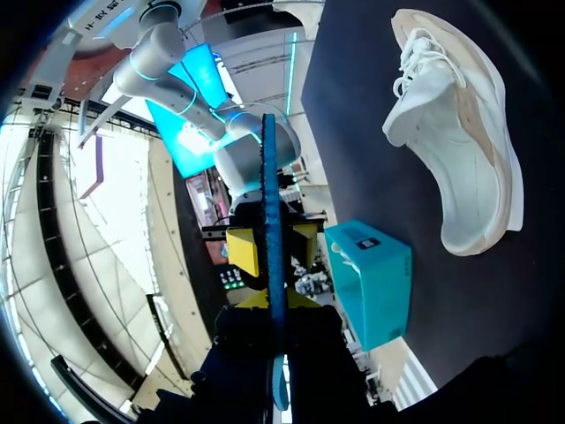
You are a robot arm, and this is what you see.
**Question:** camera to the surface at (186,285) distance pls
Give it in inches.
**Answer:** about 198.8 in

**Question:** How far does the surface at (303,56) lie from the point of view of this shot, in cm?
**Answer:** about 231.1 cm

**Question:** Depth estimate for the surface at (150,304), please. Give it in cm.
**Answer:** about 418.5 cm

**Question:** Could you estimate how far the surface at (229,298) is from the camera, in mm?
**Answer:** about 7079 mm

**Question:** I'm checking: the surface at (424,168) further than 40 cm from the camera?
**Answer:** no

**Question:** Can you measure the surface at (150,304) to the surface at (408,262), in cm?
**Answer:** about 625.9 cm

